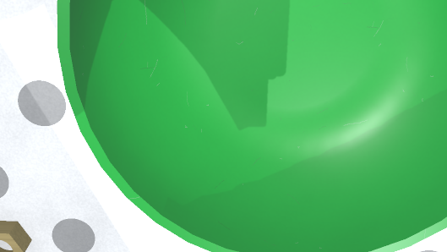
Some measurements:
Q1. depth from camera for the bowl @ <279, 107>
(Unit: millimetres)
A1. Around 156 mm.

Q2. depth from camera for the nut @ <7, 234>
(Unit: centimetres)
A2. The camera is 16.6 cm from the nut @ <7, 234>.

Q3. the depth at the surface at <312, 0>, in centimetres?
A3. It's 14.4 cm away.

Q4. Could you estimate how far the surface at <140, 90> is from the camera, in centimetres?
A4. Looks like 14.1 cm.

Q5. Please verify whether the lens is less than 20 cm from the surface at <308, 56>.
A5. Yes

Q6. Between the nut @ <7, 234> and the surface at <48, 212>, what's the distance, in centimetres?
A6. My estimate is 1.6 cm.

